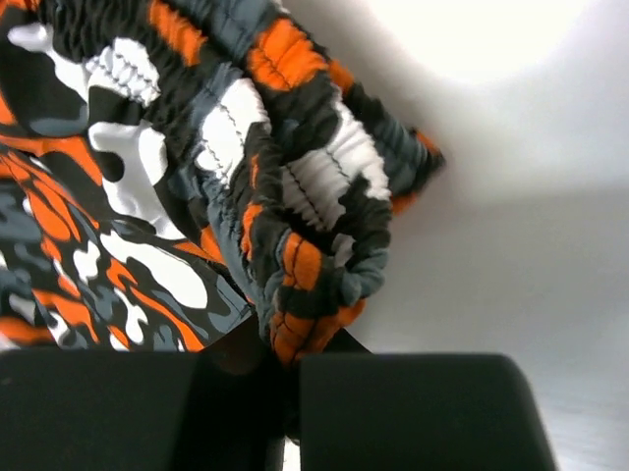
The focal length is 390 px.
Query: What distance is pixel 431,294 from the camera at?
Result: 12.5 centimetres
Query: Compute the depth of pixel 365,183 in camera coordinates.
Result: 8.8 centimetres
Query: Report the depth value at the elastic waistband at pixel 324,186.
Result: 9.1 centimetres
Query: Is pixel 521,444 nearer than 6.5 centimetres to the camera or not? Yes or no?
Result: yes
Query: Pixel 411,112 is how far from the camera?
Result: 9.9 centimetres
